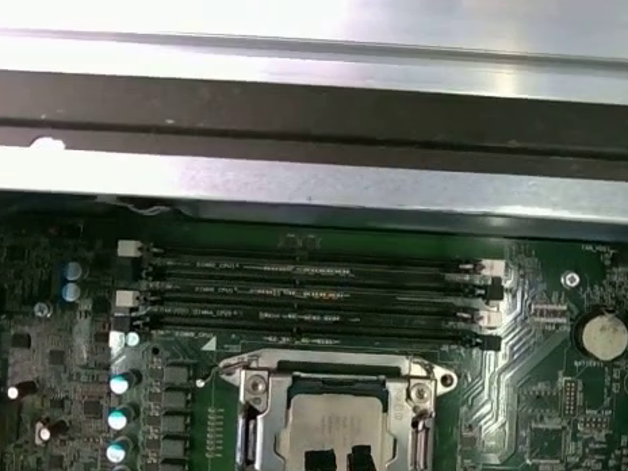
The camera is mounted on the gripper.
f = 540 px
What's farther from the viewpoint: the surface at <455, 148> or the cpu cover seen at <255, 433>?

The cpu cover seen at <255, 433>.

